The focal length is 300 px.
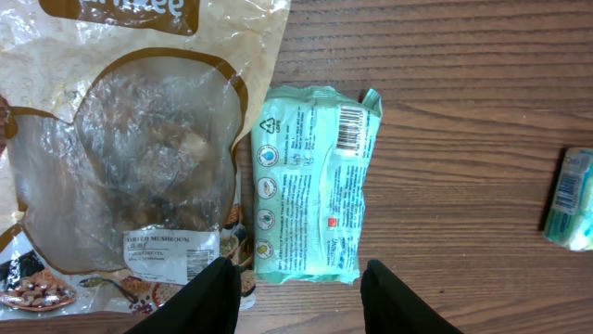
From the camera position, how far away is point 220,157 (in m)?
0.16

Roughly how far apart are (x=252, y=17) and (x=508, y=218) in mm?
242

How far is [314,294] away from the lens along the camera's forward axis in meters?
0.23

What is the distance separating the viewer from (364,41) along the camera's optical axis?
0.619 ft

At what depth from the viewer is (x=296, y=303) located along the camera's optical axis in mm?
229

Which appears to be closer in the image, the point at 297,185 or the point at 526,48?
the point at 297,185

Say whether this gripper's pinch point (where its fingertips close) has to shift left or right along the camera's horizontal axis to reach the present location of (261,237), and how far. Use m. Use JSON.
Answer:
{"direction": "left", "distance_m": 0.021}

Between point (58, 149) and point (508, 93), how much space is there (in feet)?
0.91

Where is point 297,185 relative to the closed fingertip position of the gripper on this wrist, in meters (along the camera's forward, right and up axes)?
(0.086, 0.001, 0.023)

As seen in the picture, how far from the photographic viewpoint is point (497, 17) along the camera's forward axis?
0.651 feet

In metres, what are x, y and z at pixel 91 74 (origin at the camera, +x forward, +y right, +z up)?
(0.138, -0.095, 0.043)

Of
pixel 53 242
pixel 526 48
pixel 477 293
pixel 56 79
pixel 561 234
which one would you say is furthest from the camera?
pixel 477 293

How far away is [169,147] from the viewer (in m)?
0.15

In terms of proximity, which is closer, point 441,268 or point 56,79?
point 56,79

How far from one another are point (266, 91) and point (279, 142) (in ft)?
0.10

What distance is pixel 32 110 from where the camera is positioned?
0.443 ft

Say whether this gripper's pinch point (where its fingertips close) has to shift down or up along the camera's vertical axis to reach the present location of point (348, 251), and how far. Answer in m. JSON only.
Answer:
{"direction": "down", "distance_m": 0.019}

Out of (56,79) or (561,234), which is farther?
(561,234)

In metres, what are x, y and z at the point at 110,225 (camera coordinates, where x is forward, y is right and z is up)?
(0.154, -0.096, -0.030)

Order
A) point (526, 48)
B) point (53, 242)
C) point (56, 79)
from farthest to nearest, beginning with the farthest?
point (526, 48)
point (53, 242)
point (56, 79)

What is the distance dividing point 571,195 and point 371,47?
0.619ft

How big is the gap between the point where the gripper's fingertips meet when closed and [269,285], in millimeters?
138

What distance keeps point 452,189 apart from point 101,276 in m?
0.24

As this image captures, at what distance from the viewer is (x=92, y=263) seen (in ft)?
0.53

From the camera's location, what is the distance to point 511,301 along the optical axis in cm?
26.4

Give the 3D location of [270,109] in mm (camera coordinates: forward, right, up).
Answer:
(174, -16, 34)

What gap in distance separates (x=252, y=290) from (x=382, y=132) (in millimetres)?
136
